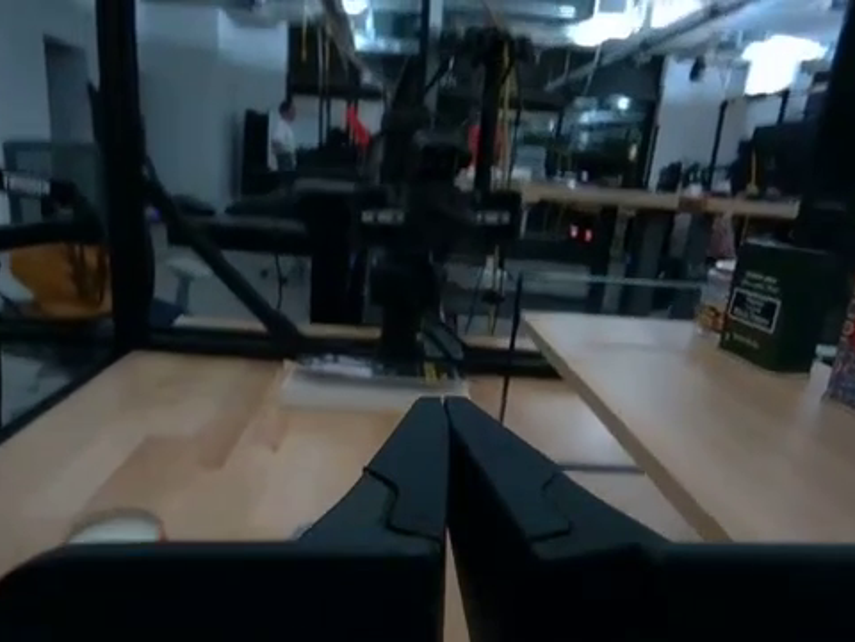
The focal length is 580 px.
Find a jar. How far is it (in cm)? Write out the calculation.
Pixel: (716, 286)
Edge pixels: (706, 334), (721, 261)
Size in pixels = sqrt((721 - 706)^2 + (334 - 261)^2) = 75 px
Physical size ≈ 6.0 cm
Distance = focal length * physical size / size in pixels = 580 * 6.0 / 75 = 46.4 cm
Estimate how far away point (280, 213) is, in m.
1.26
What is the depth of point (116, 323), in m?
0.78
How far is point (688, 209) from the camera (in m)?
2.50
